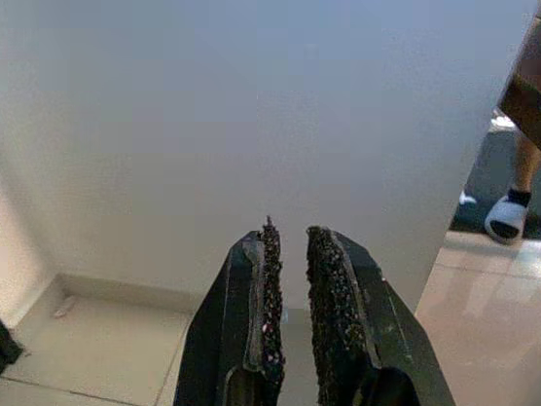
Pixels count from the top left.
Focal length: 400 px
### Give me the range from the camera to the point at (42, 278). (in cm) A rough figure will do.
96 cm

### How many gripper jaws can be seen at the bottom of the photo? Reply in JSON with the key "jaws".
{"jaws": 2}

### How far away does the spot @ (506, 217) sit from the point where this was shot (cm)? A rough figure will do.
120 cm

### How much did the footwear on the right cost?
Can't tell from the photo.

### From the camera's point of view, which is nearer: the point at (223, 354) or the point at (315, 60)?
The point at (223, 354)

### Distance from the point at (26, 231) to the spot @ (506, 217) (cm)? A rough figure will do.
131 cm

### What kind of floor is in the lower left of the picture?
It's a floor of pale tiles with thin lines between them.

